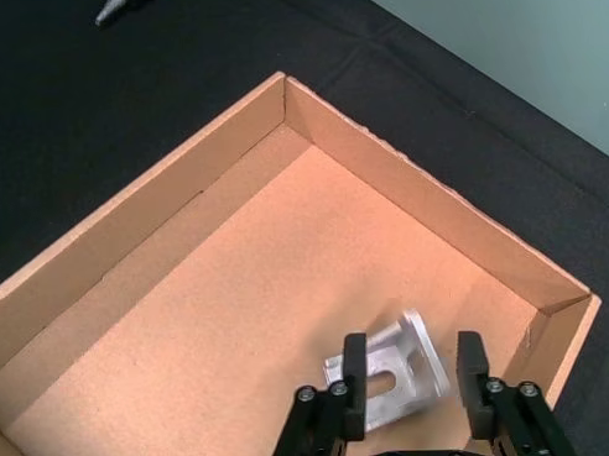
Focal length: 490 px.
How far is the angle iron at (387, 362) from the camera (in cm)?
21.4
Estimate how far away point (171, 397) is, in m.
0.210
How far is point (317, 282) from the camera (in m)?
0.248
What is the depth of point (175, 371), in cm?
21.5
